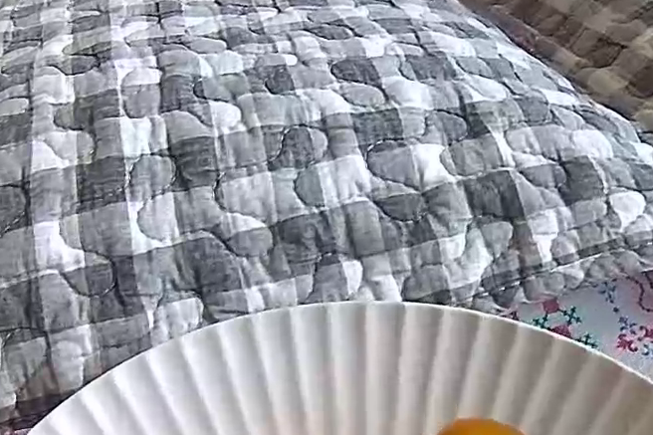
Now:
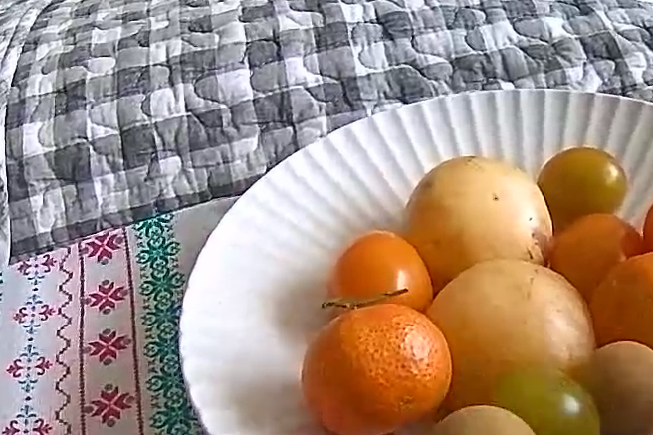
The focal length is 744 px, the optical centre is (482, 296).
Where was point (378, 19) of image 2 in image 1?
[170, 150]
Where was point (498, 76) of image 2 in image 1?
[339, 251]
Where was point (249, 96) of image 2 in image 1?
out of view
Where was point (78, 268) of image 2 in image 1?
out of view
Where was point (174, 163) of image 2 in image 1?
out of view
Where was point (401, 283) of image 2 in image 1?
out of view
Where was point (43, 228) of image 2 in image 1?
out of view
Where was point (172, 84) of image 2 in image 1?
out of view
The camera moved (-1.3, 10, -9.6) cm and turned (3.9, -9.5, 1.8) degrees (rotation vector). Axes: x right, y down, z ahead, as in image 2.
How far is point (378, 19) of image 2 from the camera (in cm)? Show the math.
Same point in image 1: (170, 150)
Lens distortion: too large to triangulate
Depth ≈ 32.5 cm
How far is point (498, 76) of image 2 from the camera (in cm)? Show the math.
Same point in image 1: (339, 251)
Lens distortion: too large to triangulate
Depth ≈ 32.1 cm
